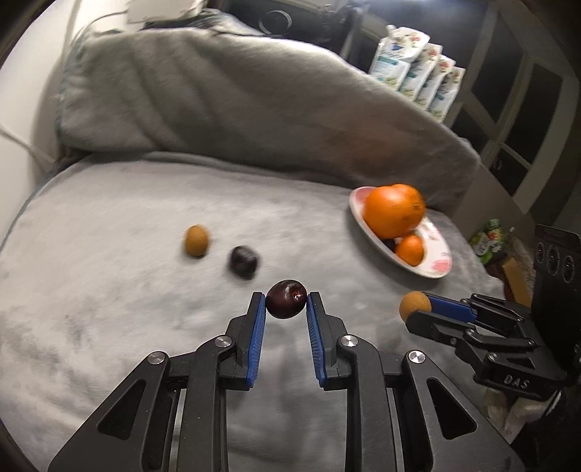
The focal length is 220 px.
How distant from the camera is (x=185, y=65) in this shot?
0.182 m

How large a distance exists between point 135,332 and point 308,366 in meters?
0.127

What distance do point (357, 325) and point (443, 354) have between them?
118 mm

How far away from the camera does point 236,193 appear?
0.868 ft

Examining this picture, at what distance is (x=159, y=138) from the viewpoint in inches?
9.70

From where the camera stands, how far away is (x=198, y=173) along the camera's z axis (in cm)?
27.1

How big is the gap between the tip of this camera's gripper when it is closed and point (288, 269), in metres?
0.077

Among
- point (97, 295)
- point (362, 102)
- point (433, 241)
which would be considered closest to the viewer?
point (97, 295)

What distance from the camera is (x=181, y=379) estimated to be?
62mm

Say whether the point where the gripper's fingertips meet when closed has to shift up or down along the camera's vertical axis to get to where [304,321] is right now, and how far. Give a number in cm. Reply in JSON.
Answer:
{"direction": "down", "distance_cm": 3.0}

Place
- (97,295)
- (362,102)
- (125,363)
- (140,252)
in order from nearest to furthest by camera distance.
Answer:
1. (125,363)
2. (97,295)
3. (140,252)
4. (362,102)

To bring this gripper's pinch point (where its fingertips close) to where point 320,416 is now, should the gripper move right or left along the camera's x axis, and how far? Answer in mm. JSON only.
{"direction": "right", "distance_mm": 23}

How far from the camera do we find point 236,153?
0.293m

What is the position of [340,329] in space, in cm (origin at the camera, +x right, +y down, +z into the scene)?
(2.3, 3.7, 8.7)

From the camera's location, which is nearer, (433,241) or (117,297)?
(117,297)

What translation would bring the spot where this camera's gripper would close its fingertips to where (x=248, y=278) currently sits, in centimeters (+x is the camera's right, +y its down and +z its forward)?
(-3.2, -0.3, 5.7)

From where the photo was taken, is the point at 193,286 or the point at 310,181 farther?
the point at 310,181

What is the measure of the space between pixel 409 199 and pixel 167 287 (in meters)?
0.265

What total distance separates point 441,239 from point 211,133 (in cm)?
37.6

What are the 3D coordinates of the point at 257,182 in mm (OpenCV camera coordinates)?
(-39, -79, 295)

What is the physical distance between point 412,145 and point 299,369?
38.6cm

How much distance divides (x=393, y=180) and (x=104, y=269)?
0.452 meters

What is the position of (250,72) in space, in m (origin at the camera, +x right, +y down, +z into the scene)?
(-0.042, -0.198, 0.205)

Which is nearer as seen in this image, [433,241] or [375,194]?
[375,194]

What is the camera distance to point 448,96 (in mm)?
397

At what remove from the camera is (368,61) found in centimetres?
42.0

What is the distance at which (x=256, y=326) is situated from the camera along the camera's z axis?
0.091m
